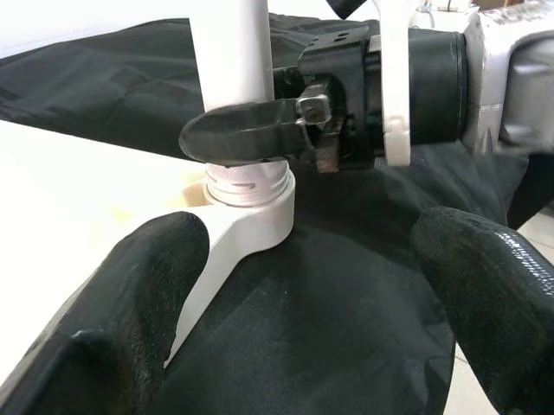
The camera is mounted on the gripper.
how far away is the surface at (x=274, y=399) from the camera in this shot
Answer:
14.3 cm
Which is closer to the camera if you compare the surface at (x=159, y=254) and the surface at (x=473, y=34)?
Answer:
the surface at (x=159, y=254)
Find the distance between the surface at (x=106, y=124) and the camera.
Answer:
30.7 cm
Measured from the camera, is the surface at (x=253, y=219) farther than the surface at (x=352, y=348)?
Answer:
yes
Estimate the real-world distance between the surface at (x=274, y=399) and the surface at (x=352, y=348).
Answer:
4.1 cm
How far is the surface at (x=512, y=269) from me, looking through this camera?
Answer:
6.4 cm
